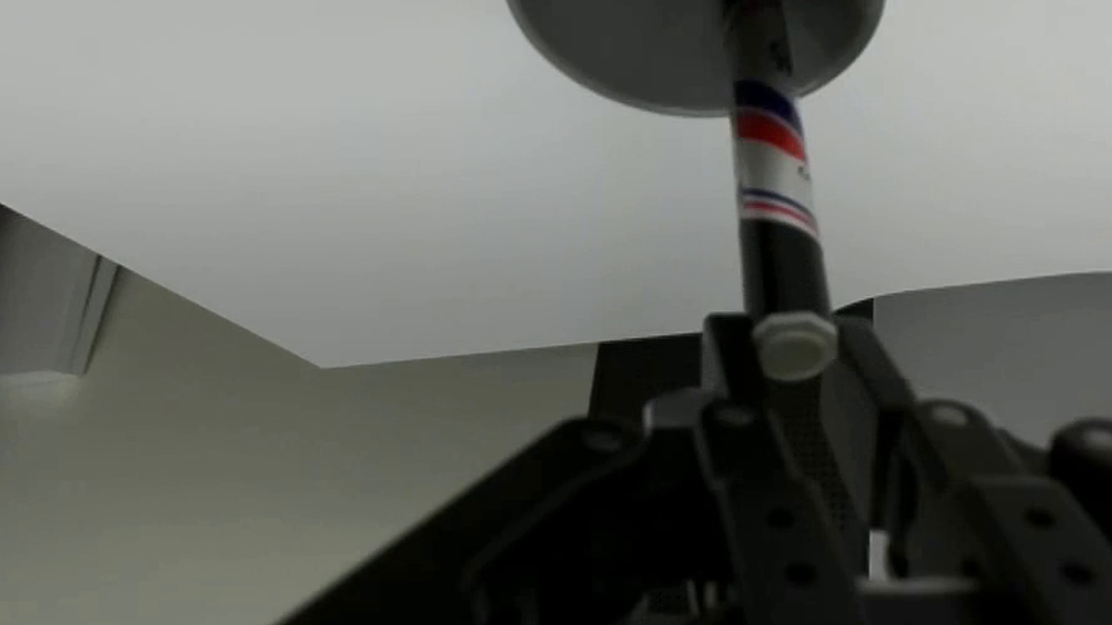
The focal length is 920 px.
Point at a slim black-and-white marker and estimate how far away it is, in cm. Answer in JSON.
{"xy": [781, 251], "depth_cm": 16.7}
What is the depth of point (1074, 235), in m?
0.49
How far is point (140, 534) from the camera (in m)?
1.41
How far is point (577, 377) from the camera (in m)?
1.18
